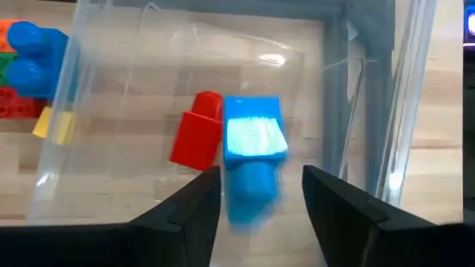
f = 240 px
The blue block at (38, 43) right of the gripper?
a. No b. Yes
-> a
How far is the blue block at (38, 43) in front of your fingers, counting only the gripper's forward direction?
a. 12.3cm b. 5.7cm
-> a
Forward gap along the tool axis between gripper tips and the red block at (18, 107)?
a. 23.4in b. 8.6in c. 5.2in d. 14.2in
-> c
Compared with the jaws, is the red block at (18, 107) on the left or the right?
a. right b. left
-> b
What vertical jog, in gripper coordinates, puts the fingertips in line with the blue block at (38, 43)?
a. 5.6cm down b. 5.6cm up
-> b
